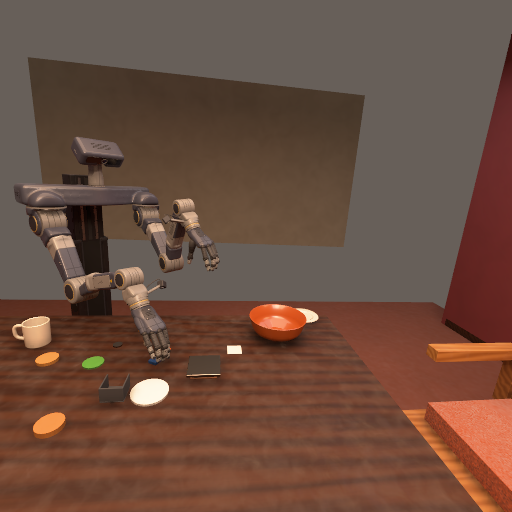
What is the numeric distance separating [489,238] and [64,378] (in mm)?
3248

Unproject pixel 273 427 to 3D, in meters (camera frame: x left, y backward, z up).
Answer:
(-0.043, -0.700, -0.417)

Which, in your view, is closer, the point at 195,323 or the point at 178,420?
the point at 178,420

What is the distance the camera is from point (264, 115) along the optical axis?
5.851 m

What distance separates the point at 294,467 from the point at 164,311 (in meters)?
2.593

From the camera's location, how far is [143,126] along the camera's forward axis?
18.443 ft

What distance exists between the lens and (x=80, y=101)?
17.656 ft

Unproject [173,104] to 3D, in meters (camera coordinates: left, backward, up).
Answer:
(1.604, -5.591, 2.946)

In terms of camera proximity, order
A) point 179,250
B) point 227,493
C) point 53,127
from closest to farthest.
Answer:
point 227,493, point 179,250, point 53,127

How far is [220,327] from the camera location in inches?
45.58

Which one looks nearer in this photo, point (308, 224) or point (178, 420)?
point (178, 420)

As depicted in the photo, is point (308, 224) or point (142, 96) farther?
point (308, 224)

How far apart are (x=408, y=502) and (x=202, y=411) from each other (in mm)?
472

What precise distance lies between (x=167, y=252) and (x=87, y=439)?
0.748 meters

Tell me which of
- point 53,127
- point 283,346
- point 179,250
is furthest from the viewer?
point 53,127

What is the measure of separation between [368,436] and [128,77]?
6.581 metres

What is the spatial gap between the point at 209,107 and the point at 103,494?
619.5 centimetres

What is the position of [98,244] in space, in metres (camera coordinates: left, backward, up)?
(0.780, -1.425, 0.057)

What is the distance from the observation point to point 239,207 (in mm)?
6258

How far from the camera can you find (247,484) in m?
0.564

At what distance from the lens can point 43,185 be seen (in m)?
1.117

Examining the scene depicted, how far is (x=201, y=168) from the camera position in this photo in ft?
19.538

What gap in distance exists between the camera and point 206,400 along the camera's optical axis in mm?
771
